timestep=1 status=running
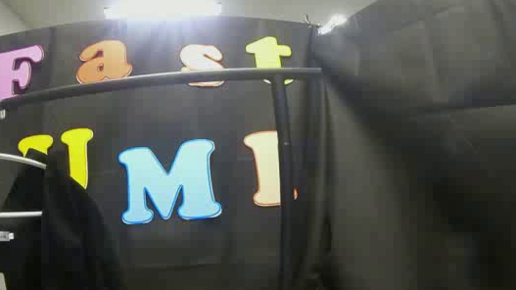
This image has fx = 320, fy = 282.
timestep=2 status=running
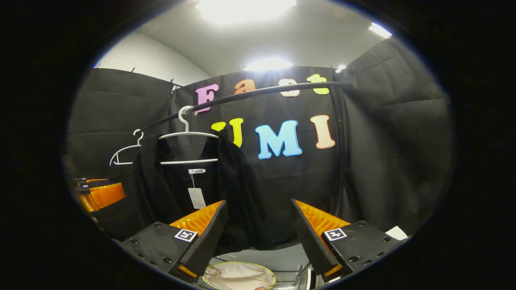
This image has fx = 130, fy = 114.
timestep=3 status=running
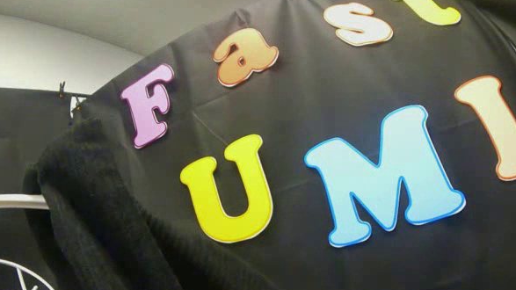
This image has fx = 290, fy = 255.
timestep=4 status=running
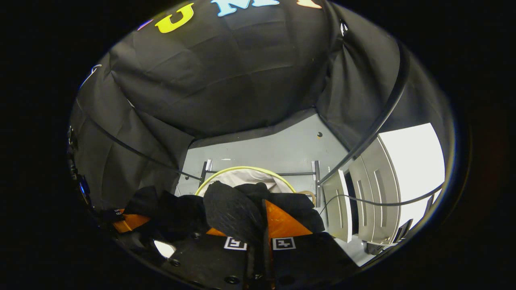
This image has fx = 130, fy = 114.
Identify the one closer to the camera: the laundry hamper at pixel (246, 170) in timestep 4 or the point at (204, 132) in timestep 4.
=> The laundry hamper at pixel (246, 170) in timestep 4.
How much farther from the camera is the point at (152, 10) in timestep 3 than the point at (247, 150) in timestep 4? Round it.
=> 1.3 meters.
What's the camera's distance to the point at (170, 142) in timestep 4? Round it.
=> Around 0.9 meters.
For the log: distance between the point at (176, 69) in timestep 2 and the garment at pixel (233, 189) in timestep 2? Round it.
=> Around 2.7 meters.
